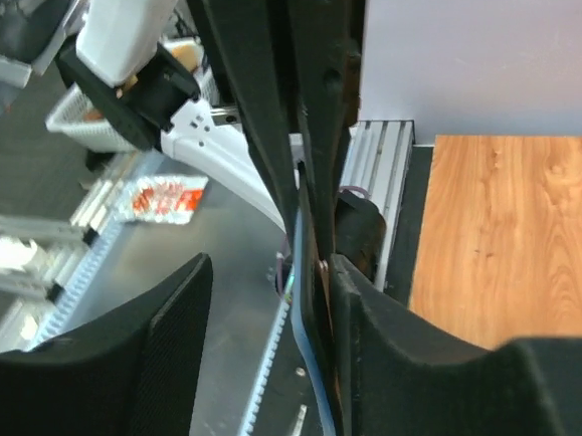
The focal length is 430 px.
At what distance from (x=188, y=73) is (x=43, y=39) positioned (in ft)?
0.511

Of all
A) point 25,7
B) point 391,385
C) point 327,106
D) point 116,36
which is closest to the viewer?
point 391,385

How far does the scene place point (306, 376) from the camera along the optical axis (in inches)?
20.10

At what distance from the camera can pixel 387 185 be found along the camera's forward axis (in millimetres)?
656

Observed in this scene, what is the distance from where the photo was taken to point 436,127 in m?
0.711

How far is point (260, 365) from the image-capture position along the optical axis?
1.762ft

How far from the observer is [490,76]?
0.613 metres

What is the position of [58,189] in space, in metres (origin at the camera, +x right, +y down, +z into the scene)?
(-1.248, -0.154, 2.304)

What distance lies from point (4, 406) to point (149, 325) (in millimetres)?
39

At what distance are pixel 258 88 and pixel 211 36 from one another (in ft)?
0.096

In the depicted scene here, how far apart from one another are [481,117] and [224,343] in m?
0.510

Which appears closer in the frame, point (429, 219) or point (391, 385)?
point (391, 385)

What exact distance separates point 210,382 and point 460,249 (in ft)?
1.175

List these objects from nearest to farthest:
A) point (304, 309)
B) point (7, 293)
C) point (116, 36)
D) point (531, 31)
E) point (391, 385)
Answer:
point (391, 385)
point (304, 309)
point (116, 36)
point (531, 31)
point (7, 293)

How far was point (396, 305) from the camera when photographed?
0.098 meters

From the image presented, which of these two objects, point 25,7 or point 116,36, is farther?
point 25,7

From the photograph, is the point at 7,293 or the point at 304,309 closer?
the point at 304,309

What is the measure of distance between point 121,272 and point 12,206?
2.060m

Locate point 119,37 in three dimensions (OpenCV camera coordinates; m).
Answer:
(-0.144, -0.151, 0.356)

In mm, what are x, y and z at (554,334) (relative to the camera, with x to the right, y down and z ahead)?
(286, 126, 470)

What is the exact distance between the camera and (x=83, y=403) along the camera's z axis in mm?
57

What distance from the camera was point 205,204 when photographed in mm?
734

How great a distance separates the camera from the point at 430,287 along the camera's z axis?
0.539m
